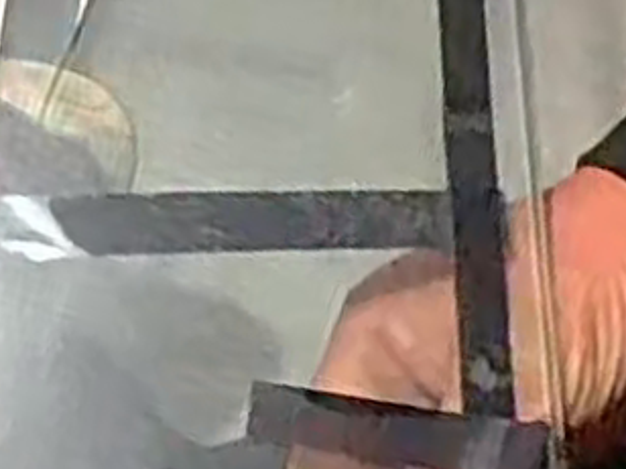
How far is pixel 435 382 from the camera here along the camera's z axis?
36.5 cm

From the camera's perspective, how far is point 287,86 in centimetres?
115.1

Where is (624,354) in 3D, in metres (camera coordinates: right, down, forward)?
(0.078, 0.030, 0.355)

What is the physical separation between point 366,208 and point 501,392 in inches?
2.18

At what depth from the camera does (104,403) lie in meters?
0.33

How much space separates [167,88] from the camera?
1132mm

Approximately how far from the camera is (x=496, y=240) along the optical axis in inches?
13.98

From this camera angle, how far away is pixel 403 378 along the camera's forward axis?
365mm

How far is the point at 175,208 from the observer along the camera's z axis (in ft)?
1.13

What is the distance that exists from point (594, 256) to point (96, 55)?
2.666ft

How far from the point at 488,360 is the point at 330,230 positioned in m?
0.05

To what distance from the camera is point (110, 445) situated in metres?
0.33

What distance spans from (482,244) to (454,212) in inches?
0.43

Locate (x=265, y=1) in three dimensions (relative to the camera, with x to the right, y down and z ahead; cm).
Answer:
(-4.0, -19.4, 115.7)

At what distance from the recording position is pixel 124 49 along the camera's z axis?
3.713ft

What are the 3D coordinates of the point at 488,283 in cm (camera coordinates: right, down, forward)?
(4.3, 1.2, 35.1)

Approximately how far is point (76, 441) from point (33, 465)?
0.01 metres
